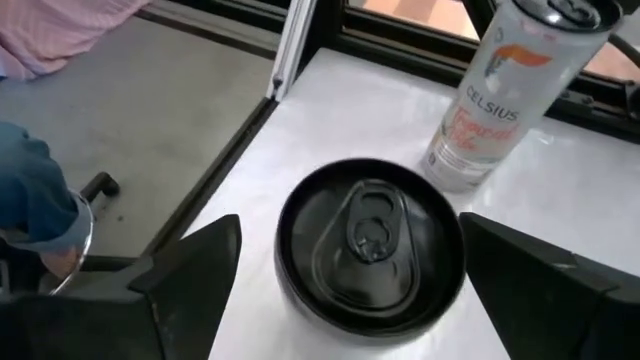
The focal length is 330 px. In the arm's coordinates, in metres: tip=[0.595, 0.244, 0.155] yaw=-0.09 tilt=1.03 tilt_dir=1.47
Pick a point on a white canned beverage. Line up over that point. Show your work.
White canned beverage: at (545, 36)
Spot straight below the gripper: (351, 235)
Gap right in the image ≈ 0.106 m
Gap up in the image ≈ 0.109 m
Image right, in the arm's axes = (cos(yaw), sin(yaw)) = (cos(-0.09), sin(-0.09)) = (0.996, -0.090)
Image up, in the arm's axes = (-sin(yaw), cos(yaw)) = (0.090, 0.996)
Move = gap right * image right + gap up * image up = 0.106 * (0.996, -0.090) + 0.109 * (0.090, 0.996) = (0.115, 0.099) m
New position = tip + move = (0.595, 0.244) + (0.115, 0.099) = (0.710, 0.343) m
Distance to move = sqrt(0.115^2 + 0.099^2) = 0.152 m
Lined up before moving (within 0.02 m)? 0.152 >= 0.02, so no
